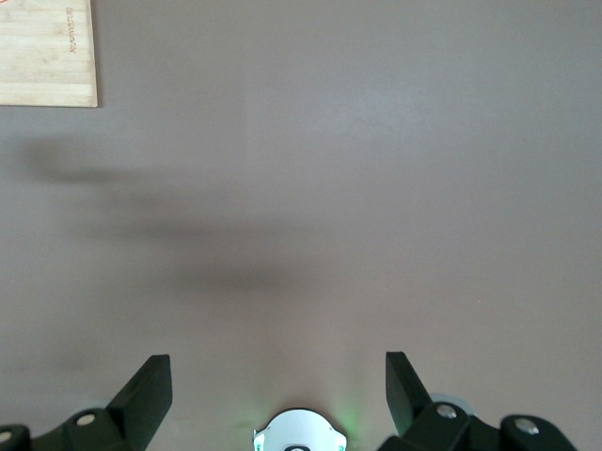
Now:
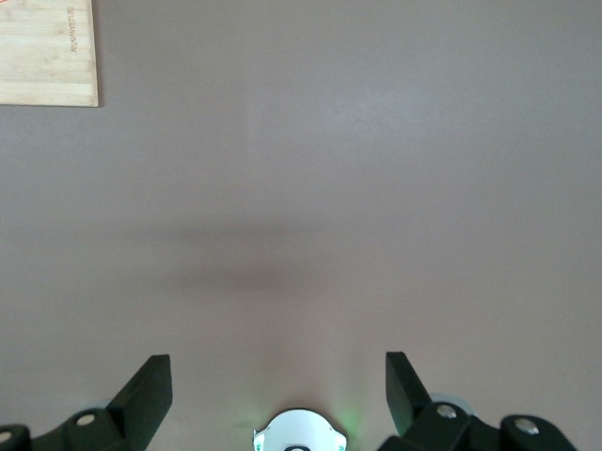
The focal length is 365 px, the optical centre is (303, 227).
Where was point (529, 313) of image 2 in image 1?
[529, 313]
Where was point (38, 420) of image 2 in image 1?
[38, 421]
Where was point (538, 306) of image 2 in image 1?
[538, 306]
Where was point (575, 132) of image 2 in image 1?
[575, 132]
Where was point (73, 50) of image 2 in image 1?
[72, 50]
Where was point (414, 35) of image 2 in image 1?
[413, 34]
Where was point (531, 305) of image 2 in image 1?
[532, 305]
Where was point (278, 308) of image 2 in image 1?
[278, 308]
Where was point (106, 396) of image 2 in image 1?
[107, 396]
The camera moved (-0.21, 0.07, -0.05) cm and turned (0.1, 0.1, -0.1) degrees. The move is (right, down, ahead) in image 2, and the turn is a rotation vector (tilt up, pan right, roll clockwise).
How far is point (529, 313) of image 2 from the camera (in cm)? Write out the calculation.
Match in image 1: (529, 313)
Lens distortion: small
Corrected for the turn = (529, 313) rotated by (-0.1, -0.1, 0.1) degrees = (528, 314)
Parallax in x = 528 − 529 = -1 px, too small to triangulate
Depth ≈ 68.3 cm
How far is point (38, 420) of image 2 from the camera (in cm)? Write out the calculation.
Match in image 1: (38, 421)
Lens distortion: small
Corrected for the turn = (38, 421) rotated by (-0.1, -0.1, 0.1) degrees = (36, 422)
Parallax in x = 36 − 38 = -2 px, too small to triangulate
Depth ≈ 75.6 cm
